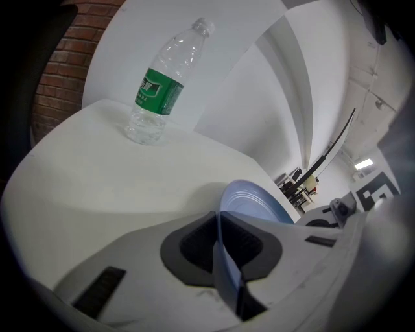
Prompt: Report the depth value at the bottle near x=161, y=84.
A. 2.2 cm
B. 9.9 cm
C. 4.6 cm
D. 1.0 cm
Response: B

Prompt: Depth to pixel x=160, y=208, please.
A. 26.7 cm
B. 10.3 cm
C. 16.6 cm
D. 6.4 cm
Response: B

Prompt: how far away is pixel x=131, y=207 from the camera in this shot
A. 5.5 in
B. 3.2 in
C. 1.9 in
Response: B

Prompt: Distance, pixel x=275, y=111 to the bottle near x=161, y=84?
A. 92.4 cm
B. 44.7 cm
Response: A

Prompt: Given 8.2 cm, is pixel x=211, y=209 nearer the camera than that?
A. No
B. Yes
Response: A

